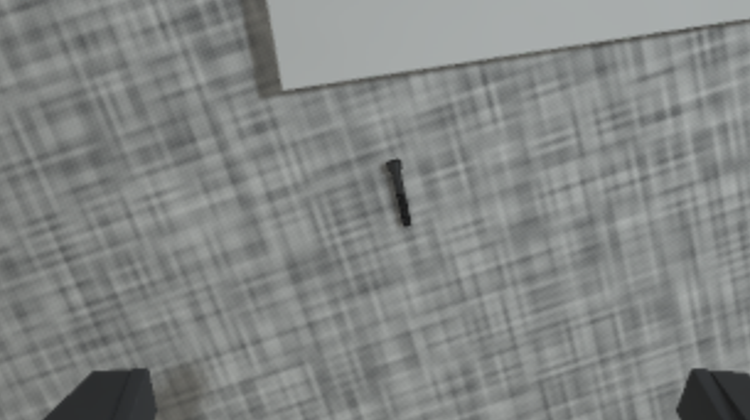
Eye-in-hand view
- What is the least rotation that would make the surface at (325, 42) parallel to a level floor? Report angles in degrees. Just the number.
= 0
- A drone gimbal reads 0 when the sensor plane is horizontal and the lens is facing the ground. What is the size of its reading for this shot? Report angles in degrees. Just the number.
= 16
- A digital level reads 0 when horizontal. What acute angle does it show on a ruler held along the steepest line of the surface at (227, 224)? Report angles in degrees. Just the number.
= 0
